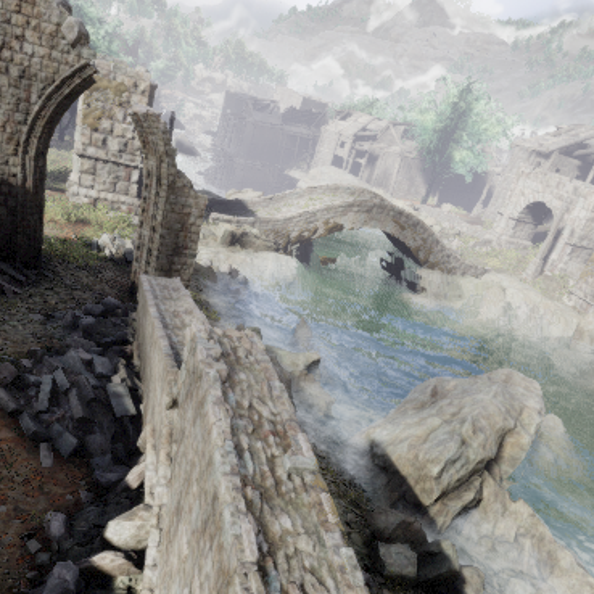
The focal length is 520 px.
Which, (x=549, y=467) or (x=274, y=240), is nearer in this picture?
(x=549, y=467)

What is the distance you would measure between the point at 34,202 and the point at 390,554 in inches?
475

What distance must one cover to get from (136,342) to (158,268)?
507cm

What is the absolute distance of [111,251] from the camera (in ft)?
61.8

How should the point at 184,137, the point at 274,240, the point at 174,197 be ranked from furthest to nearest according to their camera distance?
the point at 184,137
the point at 274,240
the point at 174,197

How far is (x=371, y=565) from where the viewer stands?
829cm

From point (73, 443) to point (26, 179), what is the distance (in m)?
8.26

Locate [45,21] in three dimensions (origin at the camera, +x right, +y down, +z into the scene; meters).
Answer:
(-5.71, -6.17, 12.29)

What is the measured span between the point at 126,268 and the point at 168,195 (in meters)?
4.50

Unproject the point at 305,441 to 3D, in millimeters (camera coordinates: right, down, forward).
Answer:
(67, 1273, 4387)

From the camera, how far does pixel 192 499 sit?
4.46 m

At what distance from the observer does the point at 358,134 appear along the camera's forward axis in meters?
76.7

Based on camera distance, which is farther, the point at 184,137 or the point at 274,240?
the point at 184,137

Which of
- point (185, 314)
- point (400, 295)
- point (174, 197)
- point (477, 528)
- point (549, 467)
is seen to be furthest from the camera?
point (400, 295)

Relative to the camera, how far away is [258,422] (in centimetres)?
458

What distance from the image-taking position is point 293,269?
91.5 ft

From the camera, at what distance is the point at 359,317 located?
26977 mm

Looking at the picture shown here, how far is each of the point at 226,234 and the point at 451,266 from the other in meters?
16.6

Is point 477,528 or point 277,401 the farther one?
point 477,528

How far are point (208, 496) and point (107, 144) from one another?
22.5m

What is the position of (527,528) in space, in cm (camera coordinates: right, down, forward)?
(506, 512, 1095)

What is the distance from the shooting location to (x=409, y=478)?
36.0ft

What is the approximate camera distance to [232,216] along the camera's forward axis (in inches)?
1136
